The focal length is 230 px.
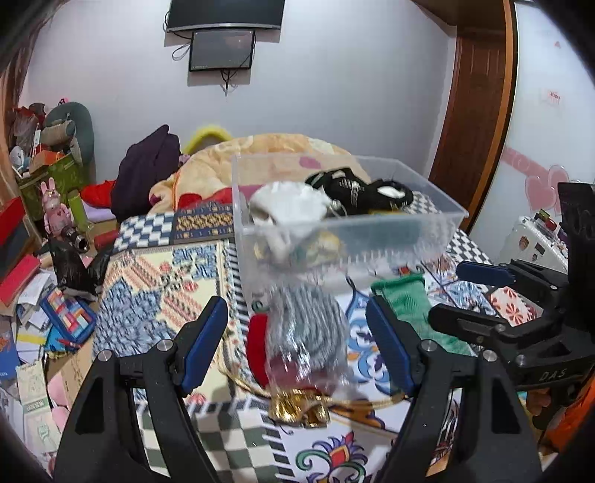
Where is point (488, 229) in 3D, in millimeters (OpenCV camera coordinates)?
(1201, -64, 1066)

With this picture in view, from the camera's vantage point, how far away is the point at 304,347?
12.6 centimetres

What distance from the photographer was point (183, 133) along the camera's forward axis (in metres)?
1.285

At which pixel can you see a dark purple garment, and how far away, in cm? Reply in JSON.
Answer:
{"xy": [148, 171], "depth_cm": 64.8}

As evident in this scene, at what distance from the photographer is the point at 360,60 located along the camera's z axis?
1.299 metres

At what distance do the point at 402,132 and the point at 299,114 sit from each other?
1.028 meters

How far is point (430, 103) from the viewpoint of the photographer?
5.533 feet

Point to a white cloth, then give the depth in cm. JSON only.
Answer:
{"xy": [286, 201], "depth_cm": 23.0}

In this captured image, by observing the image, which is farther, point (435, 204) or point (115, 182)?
point (115, 182)

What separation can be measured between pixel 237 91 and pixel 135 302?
151.5 centimetres

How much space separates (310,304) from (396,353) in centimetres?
8.9

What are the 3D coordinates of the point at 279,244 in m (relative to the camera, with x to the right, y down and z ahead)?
(-0.013, 0.003, 0.164)

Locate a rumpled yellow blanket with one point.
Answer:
[267, 148]

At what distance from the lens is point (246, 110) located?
4.422 ft

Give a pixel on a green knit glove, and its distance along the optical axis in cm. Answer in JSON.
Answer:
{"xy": [412, 308], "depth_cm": 16.8}

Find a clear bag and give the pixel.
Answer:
[305,334]

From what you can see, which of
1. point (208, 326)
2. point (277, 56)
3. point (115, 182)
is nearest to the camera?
point (208, 326)

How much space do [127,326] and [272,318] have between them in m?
0.136

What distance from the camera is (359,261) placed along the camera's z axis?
211mm

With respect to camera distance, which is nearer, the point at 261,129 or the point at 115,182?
the point at 115,182

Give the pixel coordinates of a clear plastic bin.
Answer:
[439, 219]

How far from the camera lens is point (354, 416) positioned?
120 mm

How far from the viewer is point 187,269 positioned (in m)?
0.214
